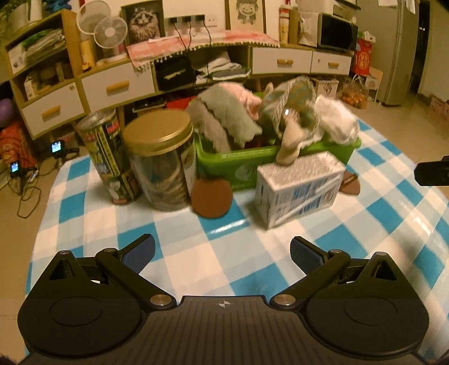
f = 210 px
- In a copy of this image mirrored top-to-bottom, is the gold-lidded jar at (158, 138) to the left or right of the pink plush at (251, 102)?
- Left
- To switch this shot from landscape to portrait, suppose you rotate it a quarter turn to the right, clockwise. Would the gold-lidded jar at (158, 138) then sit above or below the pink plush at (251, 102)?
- Above
